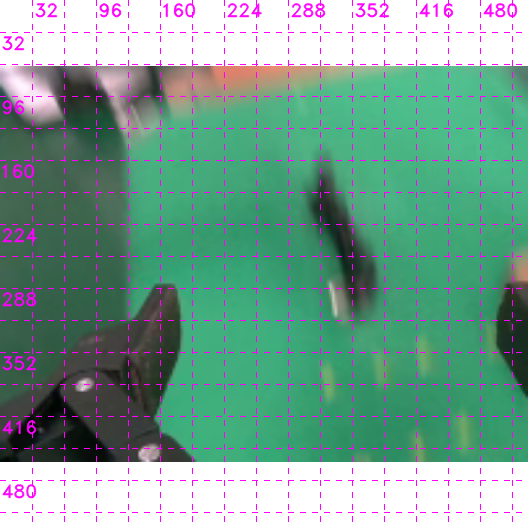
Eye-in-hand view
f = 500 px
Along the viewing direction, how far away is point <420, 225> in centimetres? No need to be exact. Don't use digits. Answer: fifty-one centimetres
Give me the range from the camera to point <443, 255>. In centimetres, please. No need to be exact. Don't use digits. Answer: forty-nine centimetres
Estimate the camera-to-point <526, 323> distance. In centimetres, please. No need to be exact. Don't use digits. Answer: thirteen centimetres
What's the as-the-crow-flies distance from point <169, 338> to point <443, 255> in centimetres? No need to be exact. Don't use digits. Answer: forty centimetres
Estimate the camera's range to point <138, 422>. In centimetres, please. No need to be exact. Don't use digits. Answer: nine centimetres
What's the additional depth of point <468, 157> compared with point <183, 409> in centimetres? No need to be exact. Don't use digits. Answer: fifteen centimetres
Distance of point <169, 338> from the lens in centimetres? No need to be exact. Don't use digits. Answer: fourteen centimetres
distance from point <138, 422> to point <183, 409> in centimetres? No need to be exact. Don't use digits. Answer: thirty-four centimetres
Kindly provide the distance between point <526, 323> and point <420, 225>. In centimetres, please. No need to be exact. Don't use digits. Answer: forty centimetres
